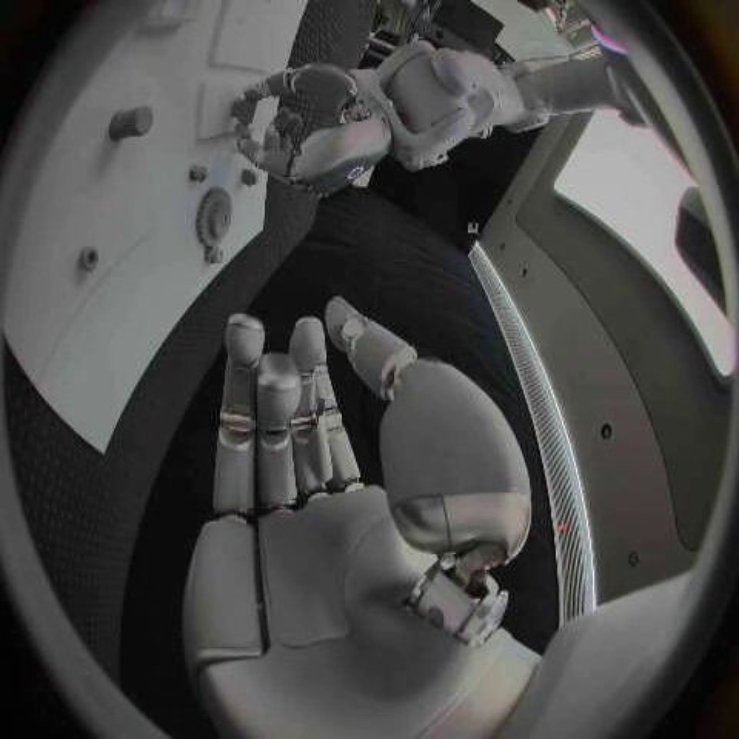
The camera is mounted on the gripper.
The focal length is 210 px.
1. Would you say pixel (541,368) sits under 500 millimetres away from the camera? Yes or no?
no
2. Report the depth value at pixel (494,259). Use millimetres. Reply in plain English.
From where the picture was taken, pixel (494,259) is about 1722 millimetres away.
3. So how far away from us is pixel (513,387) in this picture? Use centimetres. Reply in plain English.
From where the picture was taken, pixel (513,387) is about 107.4 centimetres away.
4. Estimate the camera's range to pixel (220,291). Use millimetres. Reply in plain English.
The distance between the lens and pixel (220,291) is 282 millimetres.
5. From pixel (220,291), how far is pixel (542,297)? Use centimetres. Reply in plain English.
From pixel (220,291) to pixel (542,297) it is 174.2 centimetres.
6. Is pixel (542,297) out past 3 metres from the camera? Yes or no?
no
